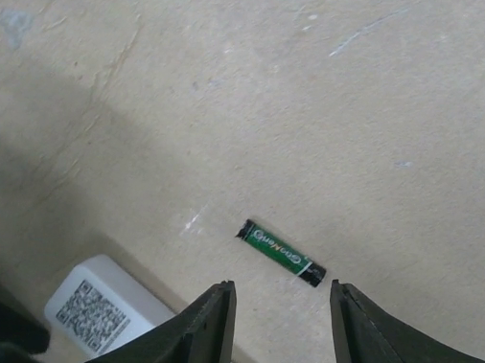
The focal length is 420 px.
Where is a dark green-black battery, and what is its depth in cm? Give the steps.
Pixel: (281, 253)
Opposite edges: (242, 227), (322, 279)
Apparent size = sqrt((322 - 242)^2 + (279 - 227)^2) = 95 px
True size ≈ 4.4 cm
Distance from the camera = focal length * true size / apparent size = 420 * 4.4 / 95 = 19.5 cm
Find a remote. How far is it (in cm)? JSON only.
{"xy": [100, 307], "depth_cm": 18.6}
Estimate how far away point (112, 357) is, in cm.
7.3
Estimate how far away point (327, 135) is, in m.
0.18
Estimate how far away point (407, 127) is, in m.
0.18
